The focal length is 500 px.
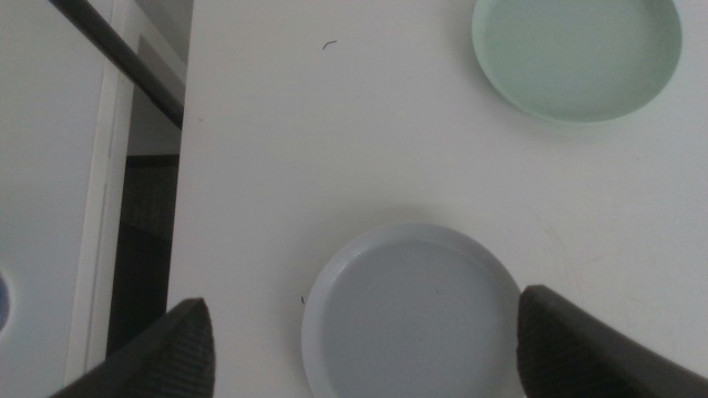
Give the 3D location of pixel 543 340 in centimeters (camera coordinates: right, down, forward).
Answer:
(3.9, 2.9, 10.4)

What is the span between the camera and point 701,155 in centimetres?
44.3

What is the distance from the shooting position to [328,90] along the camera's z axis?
498 mm

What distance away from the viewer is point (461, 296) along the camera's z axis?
42.1cm

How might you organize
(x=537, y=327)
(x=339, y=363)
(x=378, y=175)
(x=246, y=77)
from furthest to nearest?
(x=246, y=77), (x=378, y=175), (x=339, y=363), (x=537, y=327)

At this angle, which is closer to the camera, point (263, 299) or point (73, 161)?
point (263, 299)

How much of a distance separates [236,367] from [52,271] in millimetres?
195

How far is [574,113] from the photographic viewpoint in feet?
1.527

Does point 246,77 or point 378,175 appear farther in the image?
point 246,77

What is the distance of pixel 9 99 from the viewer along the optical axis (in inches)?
20.75

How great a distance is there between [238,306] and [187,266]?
0.204ft

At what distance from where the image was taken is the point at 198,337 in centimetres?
10.7

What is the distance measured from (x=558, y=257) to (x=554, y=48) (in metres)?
0.207

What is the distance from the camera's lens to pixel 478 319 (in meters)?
0.415

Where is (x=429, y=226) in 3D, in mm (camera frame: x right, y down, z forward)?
(64, 24, 428)

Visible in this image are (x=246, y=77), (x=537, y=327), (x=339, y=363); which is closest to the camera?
(x=537, y=327)

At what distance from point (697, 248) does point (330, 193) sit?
31.3 cm

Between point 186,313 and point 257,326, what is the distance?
1.141 feet

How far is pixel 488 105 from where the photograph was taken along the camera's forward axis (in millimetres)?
477

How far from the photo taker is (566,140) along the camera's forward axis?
0.459m

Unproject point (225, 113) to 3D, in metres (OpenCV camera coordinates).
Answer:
(-0.128, -0.085, 0.501)

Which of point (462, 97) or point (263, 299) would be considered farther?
point (462, 97)

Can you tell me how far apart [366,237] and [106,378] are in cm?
35.4
